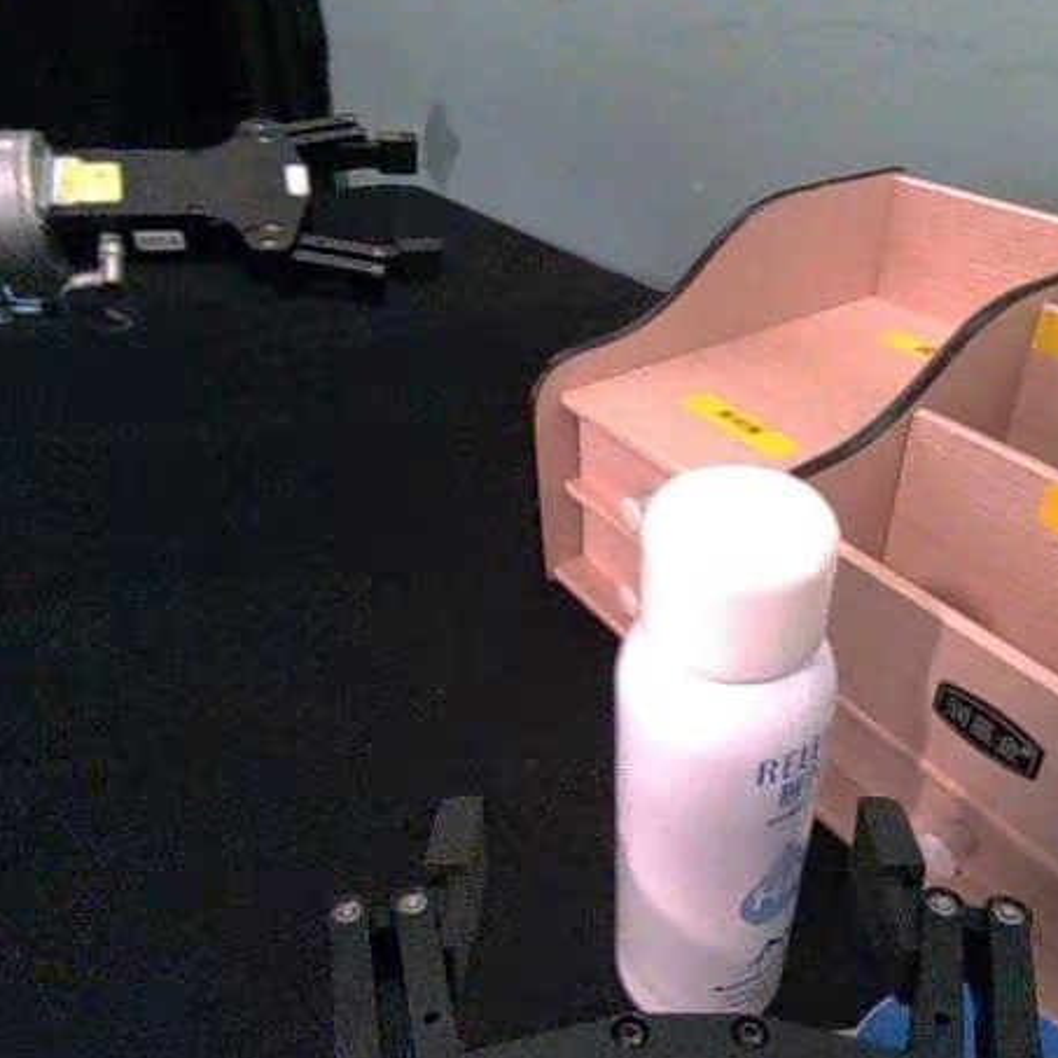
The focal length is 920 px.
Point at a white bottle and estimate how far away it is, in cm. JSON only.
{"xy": [722, 662], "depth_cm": 16.0}
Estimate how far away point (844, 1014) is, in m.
0.237
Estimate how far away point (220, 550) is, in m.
0.396
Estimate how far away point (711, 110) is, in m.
0.564
